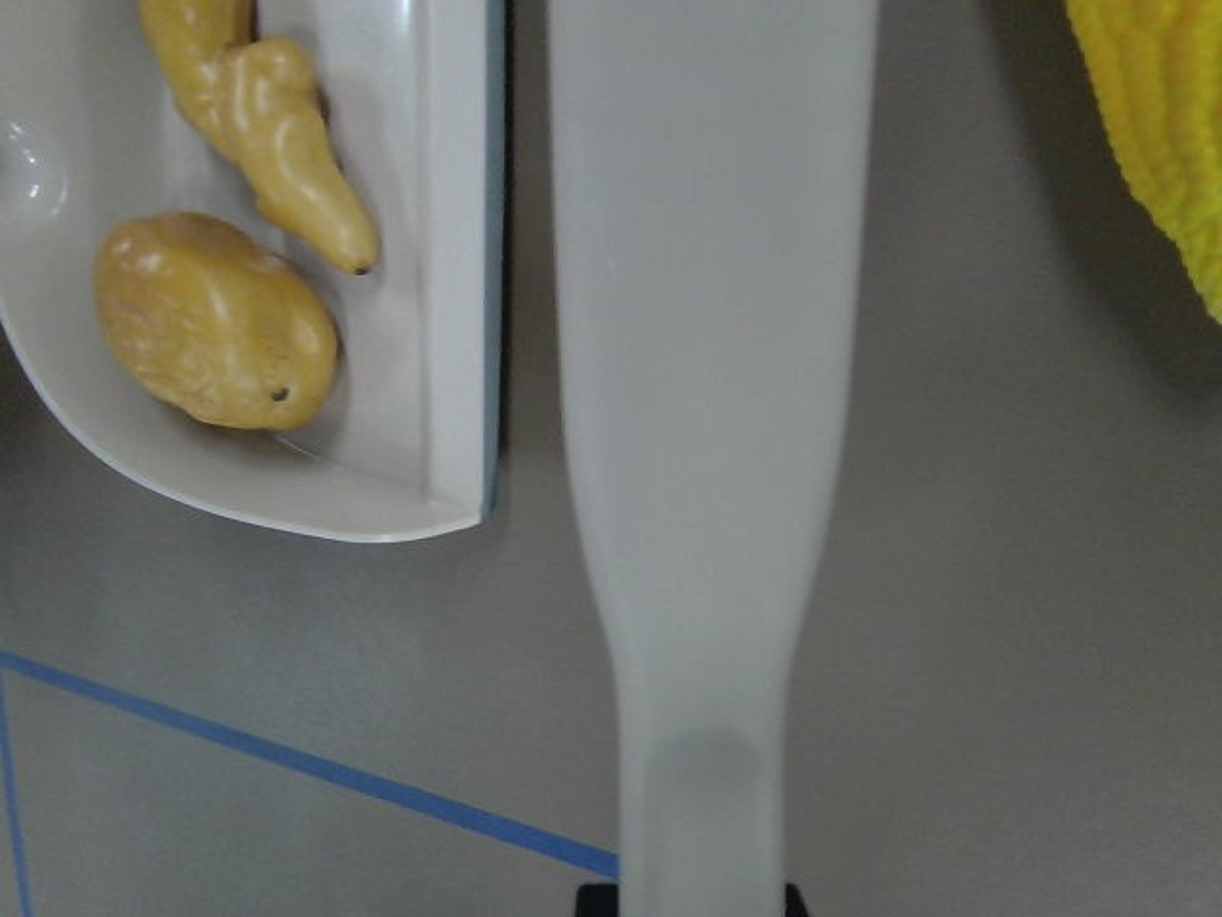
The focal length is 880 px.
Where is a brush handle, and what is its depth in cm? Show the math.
Location: (728, 425)
Edges: (569, 458), (837, 458)
Apparent size = 837 - 569 = 268 px
Actual size ≈ 3.7 cm
Distance = focal length * actual size / apparent size = 880 * 3.7 / 268 = 12.1 cm
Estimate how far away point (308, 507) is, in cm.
32.6
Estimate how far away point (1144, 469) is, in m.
0.22
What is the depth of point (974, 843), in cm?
25.9
